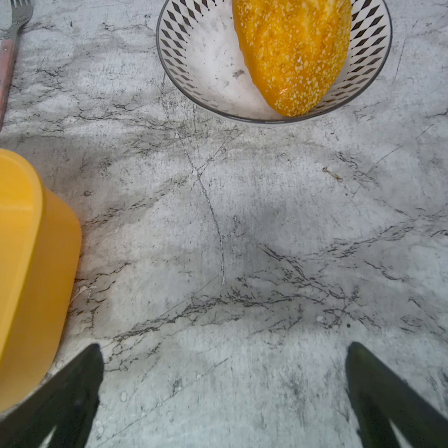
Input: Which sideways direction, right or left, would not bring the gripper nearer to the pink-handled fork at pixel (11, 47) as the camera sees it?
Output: right
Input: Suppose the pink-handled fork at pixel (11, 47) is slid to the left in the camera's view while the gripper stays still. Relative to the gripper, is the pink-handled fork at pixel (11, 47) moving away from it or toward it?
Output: away from it
